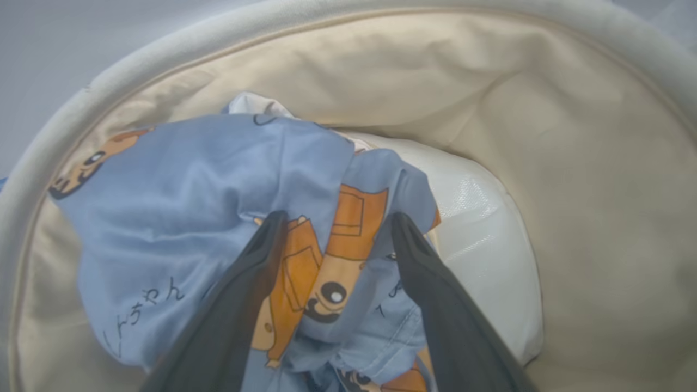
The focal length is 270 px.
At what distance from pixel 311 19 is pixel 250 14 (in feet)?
0.09

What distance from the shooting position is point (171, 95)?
142 millimetres

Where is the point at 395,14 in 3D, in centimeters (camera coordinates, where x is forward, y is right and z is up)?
(13.1, 2.5, 8.7)

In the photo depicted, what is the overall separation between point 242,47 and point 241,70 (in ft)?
0.04

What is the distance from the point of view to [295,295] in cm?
9.7

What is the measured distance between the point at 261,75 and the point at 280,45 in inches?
0.79

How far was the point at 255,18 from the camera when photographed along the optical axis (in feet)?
0.40

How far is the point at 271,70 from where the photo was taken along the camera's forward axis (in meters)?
0.14

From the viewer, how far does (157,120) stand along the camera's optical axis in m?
0.15

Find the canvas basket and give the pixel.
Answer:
[490, 71]

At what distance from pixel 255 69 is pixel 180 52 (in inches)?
1.37

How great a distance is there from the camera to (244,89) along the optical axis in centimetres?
14.9

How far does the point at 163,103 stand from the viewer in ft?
0.47

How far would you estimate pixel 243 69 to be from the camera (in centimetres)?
14.1

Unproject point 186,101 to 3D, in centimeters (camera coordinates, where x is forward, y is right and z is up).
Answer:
(14.7, -8.8, 4.9)

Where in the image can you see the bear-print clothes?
[190,180]
